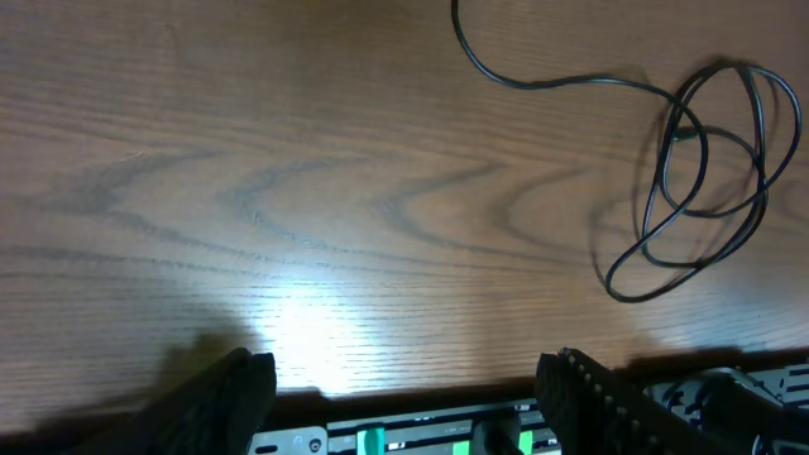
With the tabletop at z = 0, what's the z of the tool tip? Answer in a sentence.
The tips are 23.0 centimeters up.
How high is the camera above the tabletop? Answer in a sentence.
It's 31.4 centimeters up.
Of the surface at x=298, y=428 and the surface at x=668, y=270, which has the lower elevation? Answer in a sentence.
It's the surface at x=668, y=270.
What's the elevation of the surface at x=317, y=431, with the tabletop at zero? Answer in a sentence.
Its height is 2.8 centimeters.
